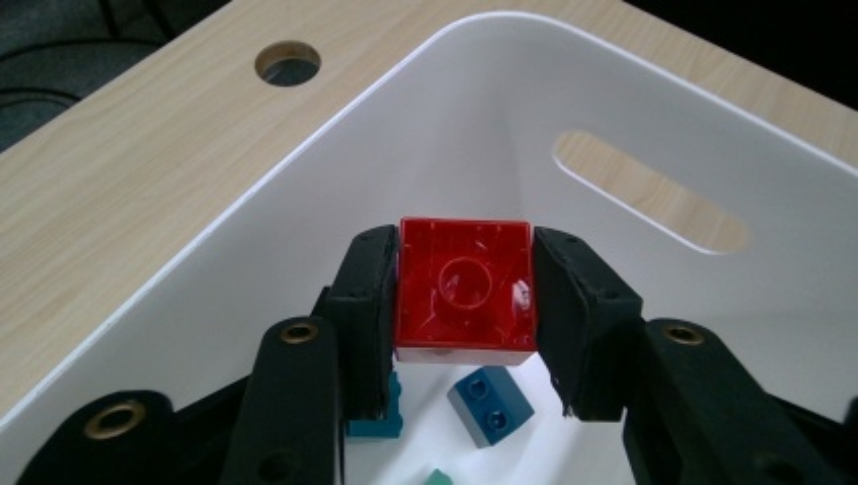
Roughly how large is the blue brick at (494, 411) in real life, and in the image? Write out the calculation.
Actual size ~ 3.1 cm
Edges: (469, 374), (509, 433)
Size in the image = sqrt((509 - 469)**2 + (433 - 374)**2) = 71 px
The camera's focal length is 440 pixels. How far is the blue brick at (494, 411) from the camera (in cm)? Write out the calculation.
Distance = focal length * actual size / size in the image = 440 * 3.1 / 71 = 19.2 cm
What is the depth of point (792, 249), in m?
0.156
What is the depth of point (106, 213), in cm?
26.6
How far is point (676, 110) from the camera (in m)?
0.147
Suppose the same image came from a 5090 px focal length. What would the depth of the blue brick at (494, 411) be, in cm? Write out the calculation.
Distance = focal length * actual size / size in the image = 5090 * 3.1 / 71 = 222.2 cm
